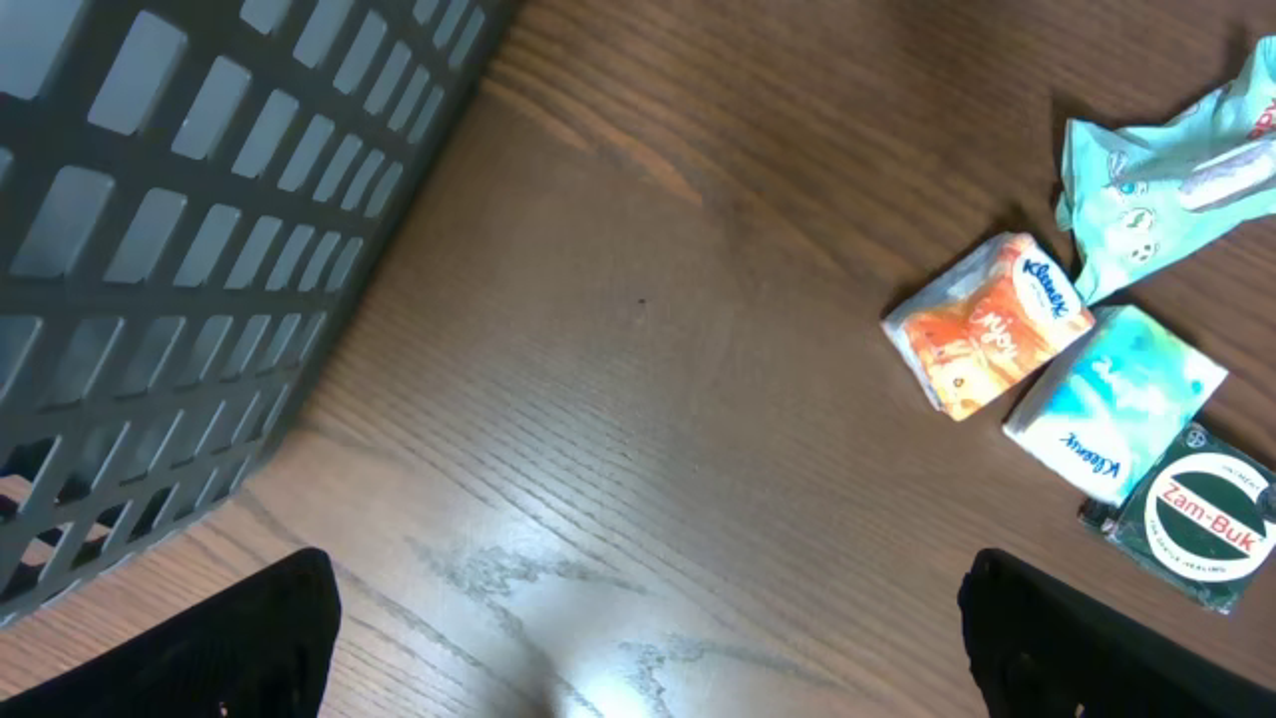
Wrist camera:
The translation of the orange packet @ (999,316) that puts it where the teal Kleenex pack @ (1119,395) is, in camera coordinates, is 0.05 m to the right, 0.03 m down and 0.00 m forward.
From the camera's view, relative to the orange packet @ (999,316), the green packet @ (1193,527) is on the right.
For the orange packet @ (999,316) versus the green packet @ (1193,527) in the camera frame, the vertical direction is up.
